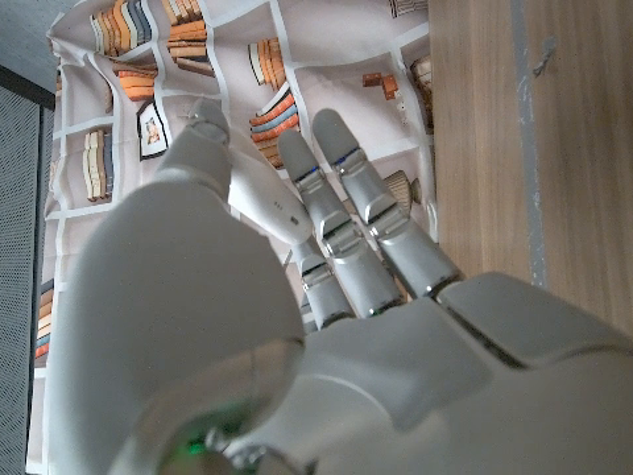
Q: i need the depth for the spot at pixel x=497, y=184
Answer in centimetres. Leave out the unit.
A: 28.6
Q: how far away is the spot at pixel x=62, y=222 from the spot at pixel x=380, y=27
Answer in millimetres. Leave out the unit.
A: 785
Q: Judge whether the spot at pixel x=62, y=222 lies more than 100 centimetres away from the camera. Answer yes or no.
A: No
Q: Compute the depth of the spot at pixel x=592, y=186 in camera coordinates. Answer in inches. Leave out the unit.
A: 6.9
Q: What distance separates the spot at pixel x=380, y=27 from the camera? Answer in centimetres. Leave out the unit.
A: 55.7
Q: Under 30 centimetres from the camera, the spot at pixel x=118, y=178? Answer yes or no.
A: No
